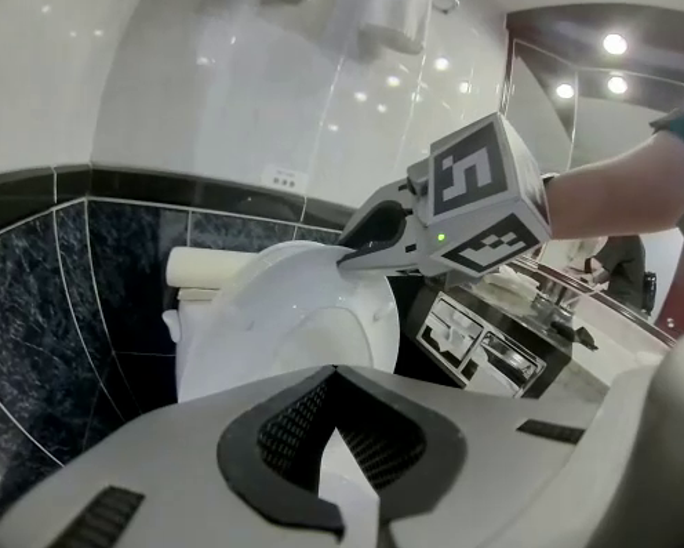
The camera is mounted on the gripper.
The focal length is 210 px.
The spot at (317, 166) and the spot at (479, 268): which of them is farther from the lens? Reply in plain English. Answer: The more distant is the spot at (317, 166).
depth from camera for the spot at (371, 129)
Measure in mm. Reply in plain English. Answer: I'd say 440 millimeters.
Find the distance between the spot at (419, 120) and the camera. Measure in mm. Reply in plain English. Answer: I'd estimate 486 millimeters.
Who's closer to the camera, the spot at (468, 119) or the spot at (302, 200)? Reply in plain English. Answer: The spot at (302, 200), by the look of it.
What's the distance to the spot at (415, 240) from the camera position? Measure in mm. Reply in plain English. Answer: It's 166 millimeters away.
